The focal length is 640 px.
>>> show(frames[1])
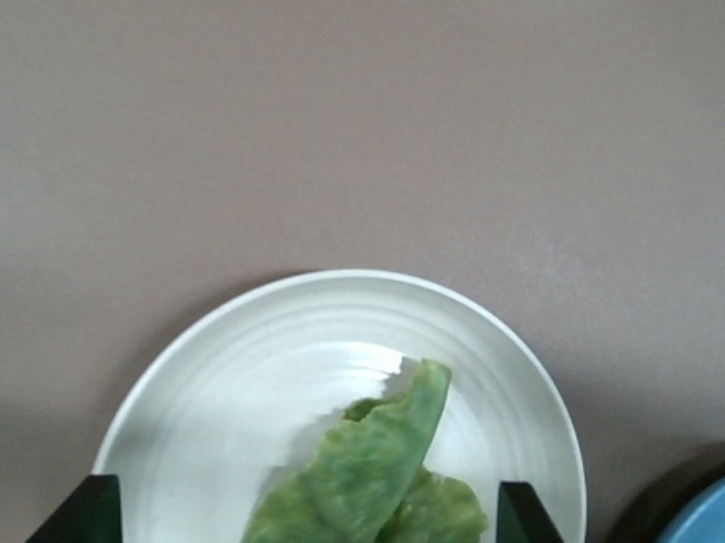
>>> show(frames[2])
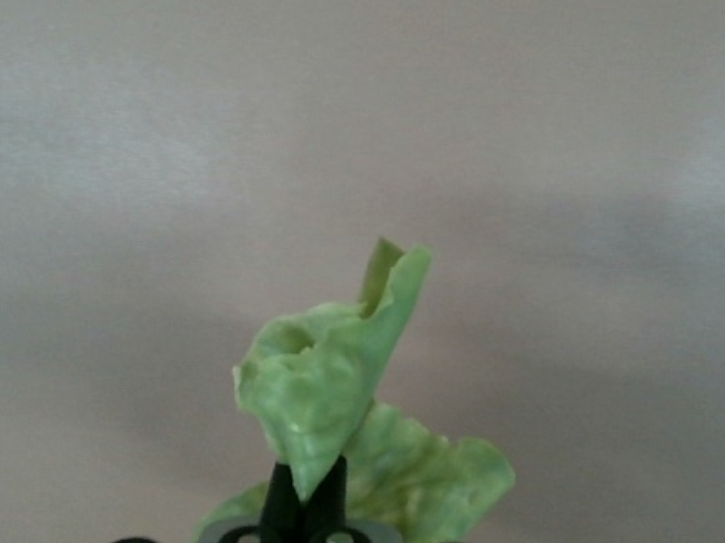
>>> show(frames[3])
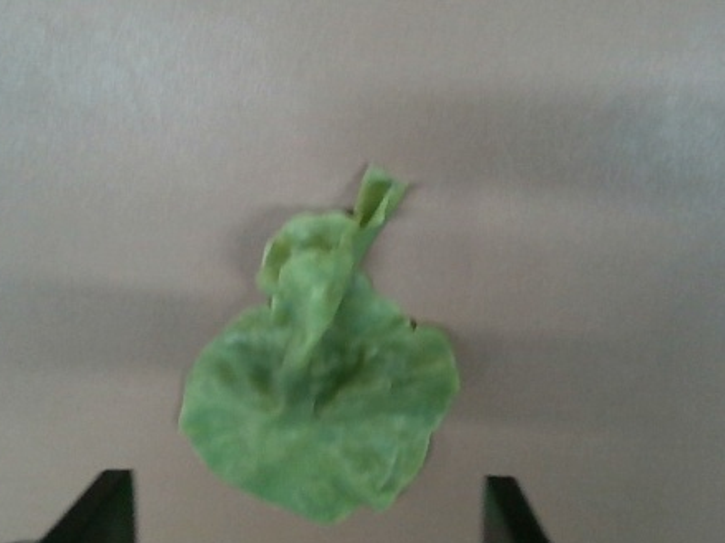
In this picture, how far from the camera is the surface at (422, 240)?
24.2 centimeters

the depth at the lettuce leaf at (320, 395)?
25.4 centimeters

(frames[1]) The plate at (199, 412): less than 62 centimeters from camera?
yes

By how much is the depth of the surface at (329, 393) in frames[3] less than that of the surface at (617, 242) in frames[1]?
5.1 centimeters

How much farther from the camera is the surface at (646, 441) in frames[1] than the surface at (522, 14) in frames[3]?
8.5 centimeters

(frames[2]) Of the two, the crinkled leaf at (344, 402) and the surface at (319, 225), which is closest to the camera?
the crinkled leaf at (344, 402)

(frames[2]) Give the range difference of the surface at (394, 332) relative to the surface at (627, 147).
-13.3 centimeters

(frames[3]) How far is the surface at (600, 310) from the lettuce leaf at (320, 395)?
11.4 centimeters

